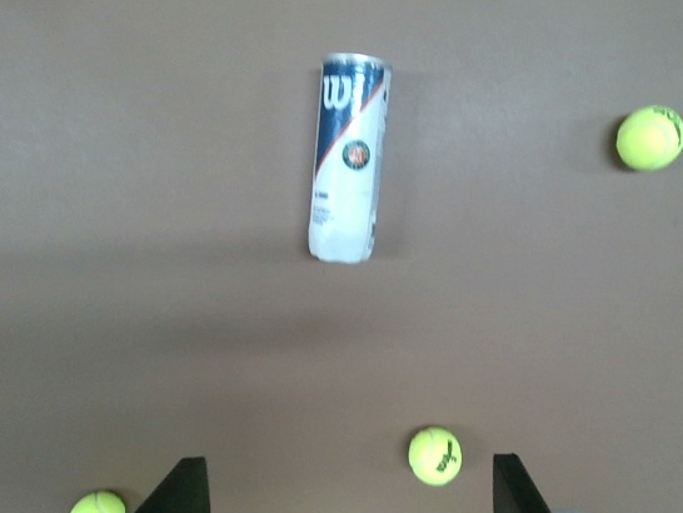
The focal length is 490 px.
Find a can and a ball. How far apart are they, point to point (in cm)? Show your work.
Can: pixel (357, 80), depth ≈ 48.3 cm
Ball: pixel (651, 137), depth ≈ 50.1 cm
Gap in the image plane ≈ 31.0 cm
Depth gap = 50.1 − 48.3 = 1.8 cm
Total distance = √(gap in the image plane² + depth gap²) = √(31.0² + 1.8²) = 31.1 cm
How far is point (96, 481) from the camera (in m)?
0.672
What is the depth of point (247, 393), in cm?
63.8
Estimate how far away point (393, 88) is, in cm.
54.6
